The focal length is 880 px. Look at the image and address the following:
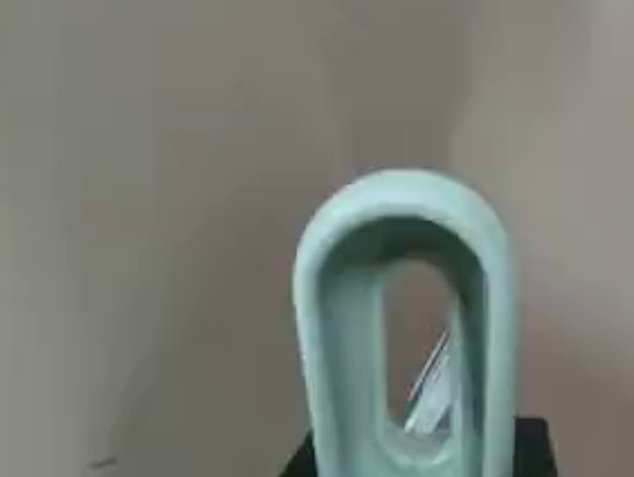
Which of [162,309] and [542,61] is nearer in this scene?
[542,61]

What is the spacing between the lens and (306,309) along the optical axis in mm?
144

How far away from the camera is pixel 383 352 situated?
16.4 cm

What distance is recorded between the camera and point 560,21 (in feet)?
0.83

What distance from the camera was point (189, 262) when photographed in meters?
0.30

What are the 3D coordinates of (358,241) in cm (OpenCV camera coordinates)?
(0.7, 0.0, 14.2)

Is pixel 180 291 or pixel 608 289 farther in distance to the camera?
pixel 180 291

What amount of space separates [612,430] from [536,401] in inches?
1.09

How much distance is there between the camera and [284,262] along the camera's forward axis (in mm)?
294

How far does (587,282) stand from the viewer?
273mm

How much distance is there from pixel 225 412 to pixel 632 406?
0.452 ft

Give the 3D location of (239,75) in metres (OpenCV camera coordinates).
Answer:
(-0.024, -0.052, 0.281)

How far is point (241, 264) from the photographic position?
297 millimetres

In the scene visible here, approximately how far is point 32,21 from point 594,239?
19.1 centimetres

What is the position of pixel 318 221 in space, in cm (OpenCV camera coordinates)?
(0.1, -0.3, 14.0)

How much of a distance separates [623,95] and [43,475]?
23.9 centimetres

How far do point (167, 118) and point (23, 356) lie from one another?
9.9 cm

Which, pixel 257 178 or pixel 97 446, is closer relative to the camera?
pixel 257 178

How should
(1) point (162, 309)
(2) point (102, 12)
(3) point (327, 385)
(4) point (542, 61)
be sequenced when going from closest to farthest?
(3) point (327, 385)
(4) point (542, 61)
(2) point (102, 12)
(1) point (162, 309)

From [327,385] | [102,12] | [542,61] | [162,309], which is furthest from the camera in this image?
[162,309]

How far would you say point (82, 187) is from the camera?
30.2 cm

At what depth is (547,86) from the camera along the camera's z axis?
0.26 metres

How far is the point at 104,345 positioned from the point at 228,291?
0.05 metres
